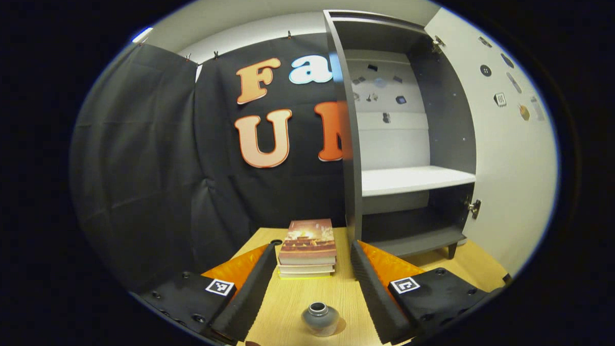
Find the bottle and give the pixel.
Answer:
(320, 318)

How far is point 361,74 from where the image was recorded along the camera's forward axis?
1.740ft

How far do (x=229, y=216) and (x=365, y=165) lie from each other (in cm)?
89.5

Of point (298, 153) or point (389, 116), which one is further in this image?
point (298, 153)

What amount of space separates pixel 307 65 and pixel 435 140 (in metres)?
0.757

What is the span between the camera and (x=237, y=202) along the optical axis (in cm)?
95.1

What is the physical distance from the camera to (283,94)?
76.0cm

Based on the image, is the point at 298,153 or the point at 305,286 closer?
the point at 305,286

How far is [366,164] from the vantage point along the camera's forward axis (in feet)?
1.936

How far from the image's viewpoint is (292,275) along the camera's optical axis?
1.379 ft

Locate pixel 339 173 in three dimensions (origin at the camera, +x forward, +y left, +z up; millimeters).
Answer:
(779, -154, 0)

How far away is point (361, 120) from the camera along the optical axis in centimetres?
55.7

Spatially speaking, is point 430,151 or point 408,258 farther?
point 430,151

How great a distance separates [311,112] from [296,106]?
0.091 metres

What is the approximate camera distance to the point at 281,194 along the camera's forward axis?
86.8 cm

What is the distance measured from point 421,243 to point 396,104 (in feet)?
1.874

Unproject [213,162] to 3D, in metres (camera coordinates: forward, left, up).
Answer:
(0.892, 0.580, 0.070)

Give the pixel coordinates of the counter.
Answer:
[292, 302]

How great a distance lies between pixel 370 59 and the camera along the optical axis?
505 mm

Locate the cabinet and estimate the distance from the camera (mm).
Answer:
(409, 139), 540 mm
